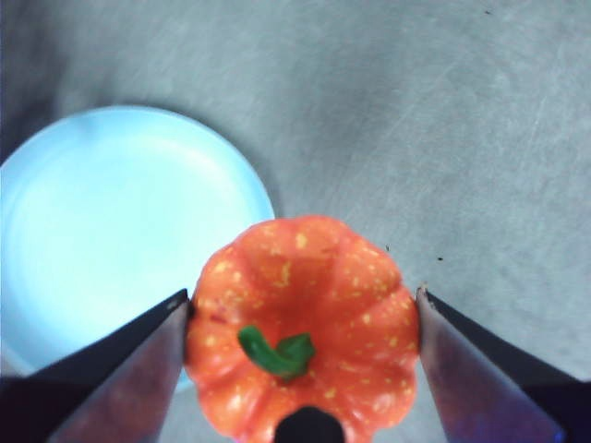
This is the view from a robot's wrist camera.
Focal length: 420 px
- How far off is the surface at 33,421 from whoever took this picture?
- Approx. 0.071 metres
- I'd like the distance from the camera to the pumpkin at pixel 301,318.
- Approx. 0.121 metres
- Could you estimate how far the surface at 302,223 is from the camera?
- Approx. 0.131 metres
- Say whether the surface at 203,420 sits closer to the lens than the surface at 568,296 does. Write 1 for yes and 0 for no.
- 1
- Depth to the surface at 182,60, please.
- Approx. 0.328 metres
